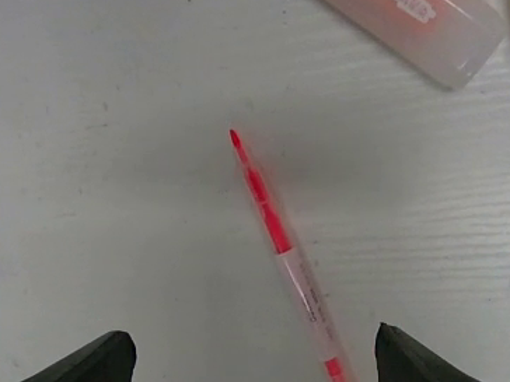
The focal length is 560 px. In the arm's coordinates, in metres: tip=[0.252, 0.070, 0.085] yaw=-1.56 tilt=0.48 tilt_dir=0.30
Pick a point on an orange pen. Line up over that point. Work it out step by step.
Orange pen: at (290, 258)
Spot straight below the gripper: (282, 256)
Offset right in the picture ≈ 0.003 m
Offset up in the picture ≈ 0.000 m
Picture right, in the arm's axes = (cos(yaw), sin(yaw)) = (cos(-1.56), sin(-1.56)) = (0.011, -1.000)
Picture up, in the arm's axes = (-sin(yaw), cos(yaw)) = (1.000, 0.011)
Move = offset right × picture right + offset up × picture up = 0.003 × (0.011, -1.000) + 0.000 × (1.000, 0.011) = (0.000, -0.003) m
Goal = tip + move = (0.252, 0.070) + (0.000, -0.003) = (0.252, 0.067) m
Distance to move = √(0.000² + (-0.003)²) = 0.003 m
Lined up before the move (within 0.02 m)? 0.003 < 0.02, so yes
